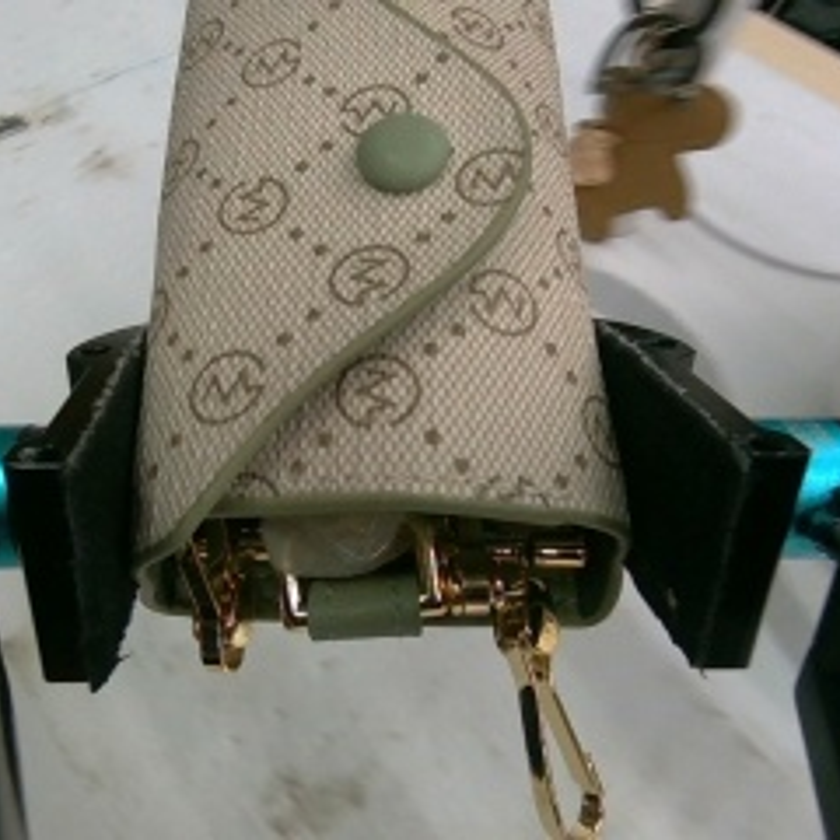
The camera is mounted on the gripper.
From the viewpoint of this photo, the grey-green button is 4 inches away.
The small brown bear charm appears at a camera distance of 8 inches.
